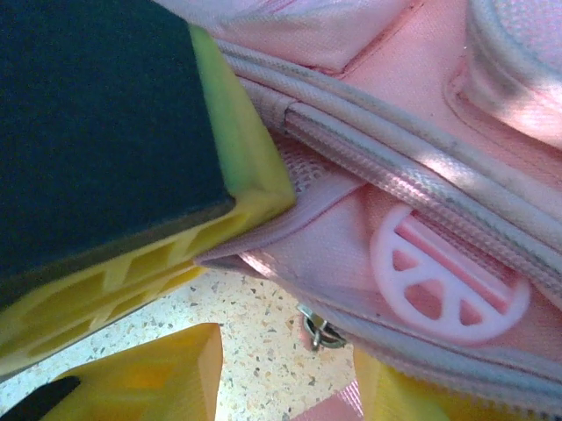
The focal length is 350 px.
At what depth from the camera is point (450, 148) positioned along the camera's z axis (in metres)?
0.067

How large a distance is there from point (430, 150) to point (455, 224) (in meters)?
0.015

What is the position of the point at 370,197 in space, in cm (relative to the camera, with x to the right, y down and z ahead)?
(1.9, -0.4, 7.5)

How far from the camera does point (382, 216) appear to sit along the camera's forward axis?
7.2 cm

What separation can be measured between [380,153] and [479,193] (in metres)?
0.020

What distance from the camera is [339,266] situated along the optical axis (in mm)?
67

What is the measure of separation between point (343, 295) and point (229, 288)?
0.109 meters

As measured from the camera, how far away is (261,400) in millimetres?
144

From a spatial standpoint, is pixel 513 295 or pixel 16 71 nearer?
pixel 16 71

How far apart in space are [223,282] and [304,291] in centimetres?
10.9

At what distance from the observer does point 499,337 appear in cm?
6.2

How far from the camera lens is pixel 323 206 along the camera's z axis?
0.236ft

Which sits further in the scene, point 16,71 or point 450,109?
point 450,109

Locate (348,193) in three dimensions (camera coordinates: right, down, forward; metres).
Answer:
(0.014, -0.004, 0.074)

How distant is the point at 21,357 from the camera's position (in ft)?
0.162

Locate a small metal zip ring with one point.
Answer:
[320,331]

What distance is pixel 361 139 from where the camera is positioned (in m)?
0.073

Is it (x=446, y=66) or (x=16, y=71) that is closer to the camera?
(x=16, y=71)
